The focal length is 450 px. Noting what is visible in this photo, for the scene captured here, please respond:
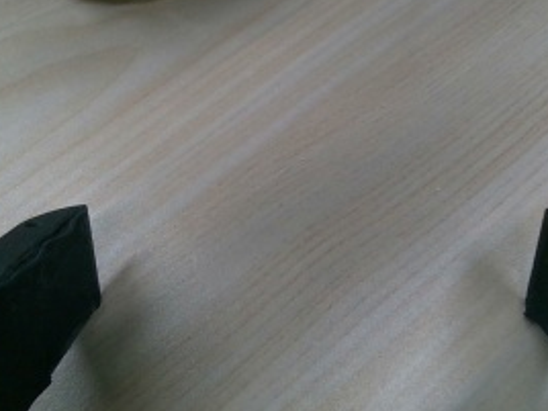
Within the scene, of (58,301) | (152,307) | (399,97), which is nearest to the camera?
(58,301)

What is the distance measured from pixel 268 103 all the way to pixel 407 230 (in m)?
0.050

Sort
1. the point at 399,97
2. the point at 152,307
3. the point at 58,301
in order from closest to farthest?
1. the point at 58,301
2. the point at 152,307
3. the point at 399,97

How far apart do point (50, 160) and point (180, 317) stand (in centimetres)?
5.4

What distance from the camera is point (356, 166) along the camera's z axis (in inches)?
4.44

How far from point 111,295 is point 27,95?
0.064 metres

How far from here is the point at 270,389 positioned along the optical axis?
0.091 m

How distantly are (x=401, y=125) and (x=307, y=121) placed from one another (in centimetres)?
2.5

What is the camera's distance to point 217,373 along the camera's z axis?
92 mm

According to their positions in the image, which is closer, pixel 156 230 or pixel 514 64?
pixel 156 230

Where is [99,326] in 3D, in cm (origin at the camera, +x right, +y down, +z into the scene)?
(-3.8, 2.6, 9.6)

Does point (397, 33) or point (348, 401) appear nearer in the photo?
point (348, 401)

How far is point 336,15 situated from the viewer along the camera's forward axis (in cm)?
13.5

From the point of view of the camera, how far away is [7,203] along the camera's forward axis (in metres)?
0.108

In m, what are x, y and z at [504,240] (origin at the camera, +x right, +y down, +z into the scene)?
(0.054, 0.008, 0.105)

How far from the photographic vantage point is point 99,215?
0.107 meters

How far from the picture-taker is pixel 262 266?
101mm

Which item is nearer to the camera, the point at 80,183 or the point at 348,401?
the point at 348,401

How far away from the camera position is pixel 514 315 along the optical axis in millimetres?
97

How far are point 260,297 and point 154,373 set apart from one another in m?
0.027

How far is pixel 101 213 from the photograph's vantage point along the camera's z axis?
0.107 metres

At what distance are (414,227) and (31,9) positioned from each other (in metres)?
0.131

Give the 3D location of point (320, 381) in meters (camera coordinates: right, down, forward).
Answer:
(0.009, 0.036, 0.091)
